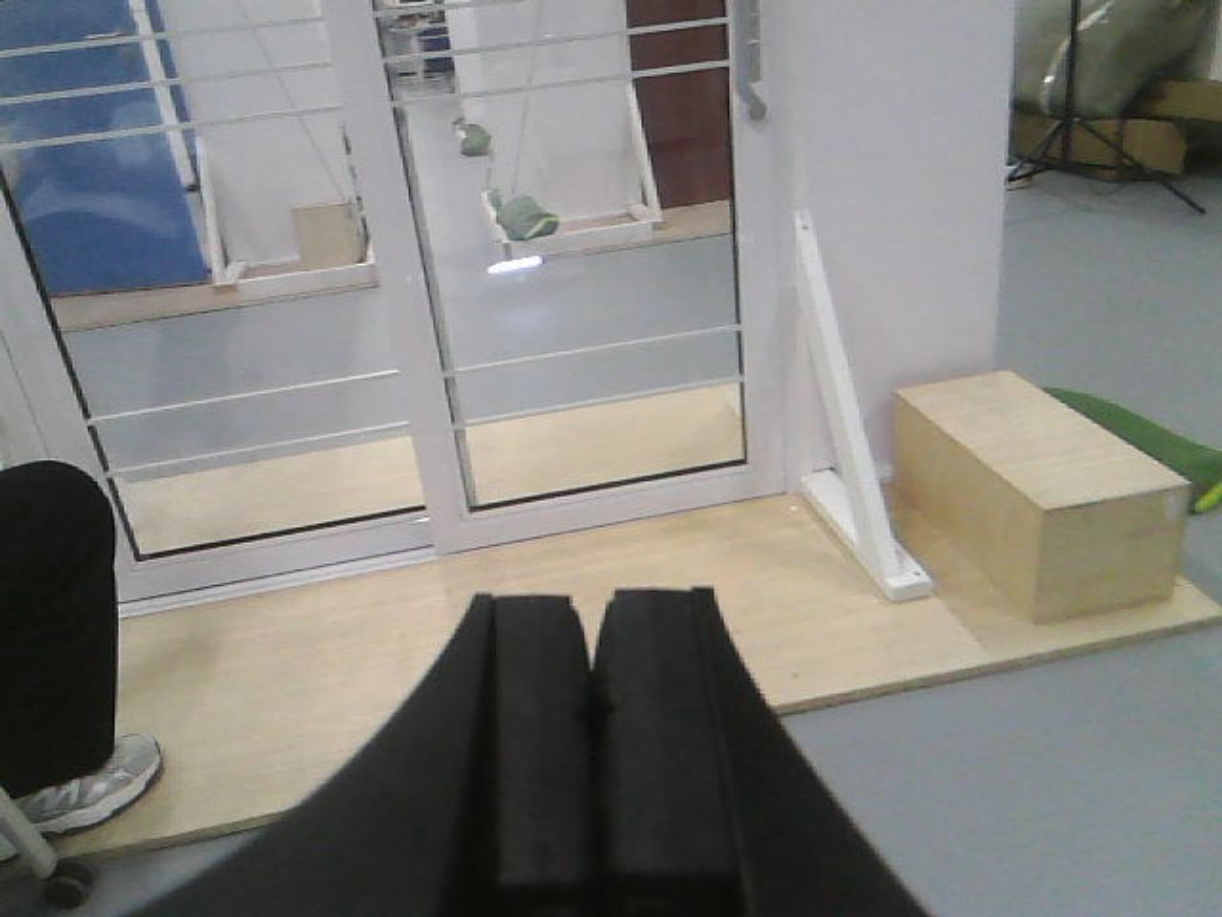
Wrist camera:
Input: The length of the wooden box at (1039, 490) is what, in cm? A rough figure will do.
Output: I'd guess 55 cm.
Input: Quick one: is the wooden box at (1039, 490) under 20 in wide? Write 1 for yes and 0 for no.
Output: 1
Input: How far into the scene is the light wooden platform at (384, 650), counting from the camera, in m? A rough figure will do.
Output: Looks like 1.61 m.
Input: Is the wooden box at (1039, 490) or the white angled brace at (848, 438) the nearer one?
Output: Closer: the wooden box
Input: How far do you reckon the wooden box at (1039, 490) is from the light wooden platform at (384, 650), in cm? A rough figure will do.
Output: About 108 cm apart.
